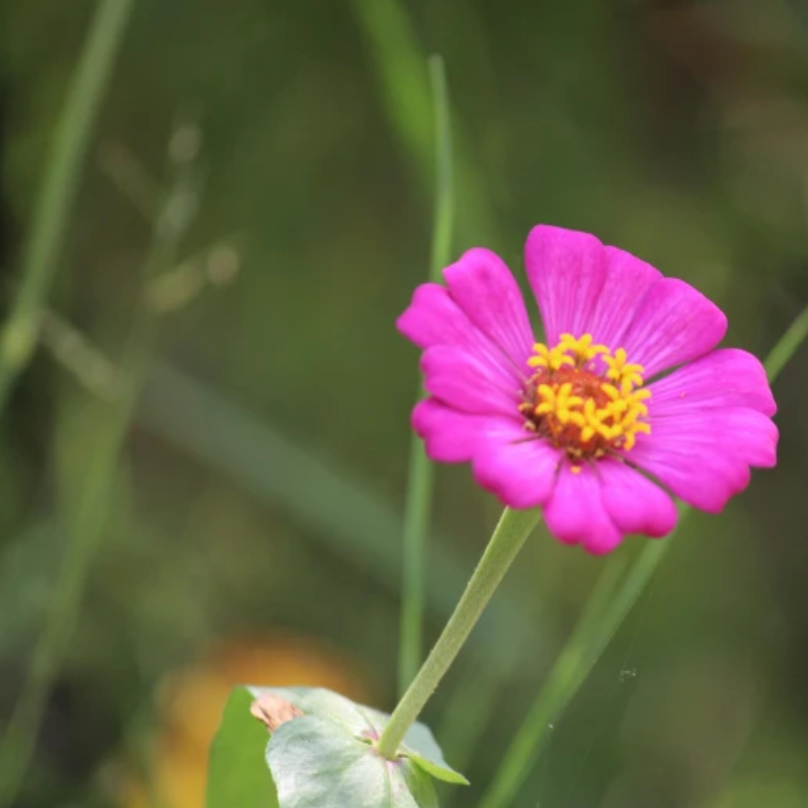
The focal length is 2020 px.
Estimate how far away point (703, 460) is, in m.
0.303
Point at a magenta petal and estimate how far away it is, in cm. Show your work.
Location: (706, 454)
Endpoints: (626, 459), (777, 443)
Apparent size = sqrt((777 - 626)^2 + (459 - 443)^2) = 152 px
Physical size ≈ 2.3 cm
Depth = focal length * physical size / apparent size = 2020 * 2.3 / 152 = 30.6 cm
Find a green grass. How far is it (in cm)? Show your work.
Location: (416, 444)
Endpoints: (402, 690), (440, 62)
Apparent size = sqrt((440 - 402)^2 + (690 - 62)^2) = 629 px
Physical size ≈ 11.8 cm
Depth = focal length * physical size / apparent size = 2020 * 11.8 / 629 = 37.9 cm
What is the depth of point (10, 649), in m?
0.499
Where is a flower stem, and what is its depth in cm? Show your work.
Location: (459, 622)
Endpoints: (383, 755), (531, 509)
Apparent size = sqrt((531 - 383)^2 + (755 - 509)^2) = 287 px
Physical size ≈ 4.2 cm
Depth = focal length * physical size / apparent size = 2020 * 4.2 / 287 = 29.6 cm
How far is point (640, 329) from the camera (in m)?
0.332
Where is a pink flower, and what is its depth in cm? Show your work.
Location: (586, 389)
Endpoints: (407, 311), (772, 465)
Apparent size = sqrt((772 - 407)^2 + (465 - 311)^2) = 396 px
Physical size ≈ 6.1 cm
Depth = focal length * physical size / apparent size = 2020 * 6.1 / 396 = 31.1 cm
